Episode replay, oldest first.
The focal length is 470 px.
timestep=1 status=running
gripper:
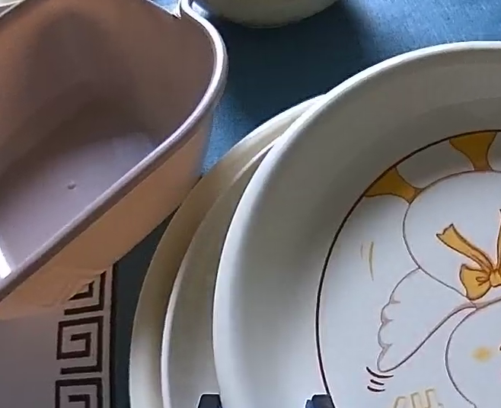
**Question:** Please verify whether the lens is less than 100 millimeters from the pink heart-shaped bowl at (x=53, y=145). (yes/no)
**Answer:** no

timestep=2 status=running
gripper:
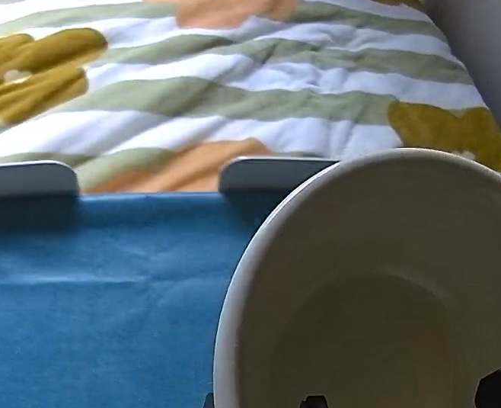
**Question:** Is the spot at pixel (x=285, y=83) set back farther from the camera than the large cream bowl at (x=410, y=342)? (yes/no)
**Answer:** yes

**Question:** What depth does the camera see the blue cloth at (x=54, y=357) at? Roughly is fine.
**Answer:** 254 millimeters

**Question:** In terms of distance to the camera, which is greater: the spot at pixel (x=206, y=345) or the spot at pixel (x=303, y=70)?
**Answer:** the spot at pixel (x=303, y=70)

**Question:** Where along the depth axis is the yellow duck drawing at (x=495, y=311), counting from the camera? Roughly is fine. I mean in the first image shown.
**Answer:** 128 millimeters

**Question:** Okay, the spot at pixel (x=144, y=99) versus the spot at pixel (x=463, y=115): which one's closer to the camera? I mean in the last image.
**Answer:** the spot at pixel (x=144, y=99)

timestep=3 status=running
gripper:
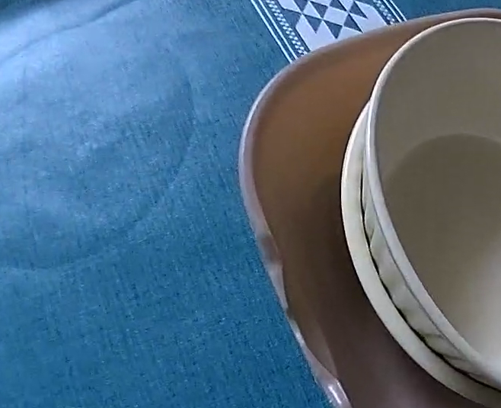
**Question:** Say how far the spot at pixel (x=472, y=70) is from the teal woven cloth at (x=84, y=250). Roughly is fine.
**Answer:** 162 millimeters

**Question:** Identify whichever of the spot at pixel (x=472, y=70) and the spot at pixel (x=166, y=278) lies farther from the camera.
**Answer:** the spot at pixel (x=166, y=278)

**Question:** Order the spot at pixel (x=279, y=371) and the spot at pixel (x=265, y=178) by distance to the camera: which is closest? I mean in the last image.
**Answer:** the spot at pixel (x=265, y=178)

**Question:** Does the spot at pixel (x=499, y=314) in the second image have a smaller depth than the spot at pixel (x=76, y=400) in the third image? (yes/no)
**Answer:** yes

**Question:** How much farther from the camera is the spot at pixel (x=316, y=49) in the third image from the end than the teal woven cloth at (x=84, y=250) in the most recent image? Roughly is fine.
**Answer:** 40 millimeters

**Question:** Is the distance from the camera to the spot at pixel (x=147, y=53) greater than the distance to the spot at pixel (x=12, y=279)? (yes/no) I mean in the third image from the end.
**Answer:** yes

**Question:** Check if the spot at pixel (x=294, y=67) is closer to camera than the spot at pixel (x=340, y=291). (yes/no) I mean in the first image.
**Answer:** no

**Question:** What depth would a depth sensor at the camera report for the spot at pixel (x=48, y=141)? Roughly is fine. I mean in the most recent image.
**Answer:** 204 millimeters

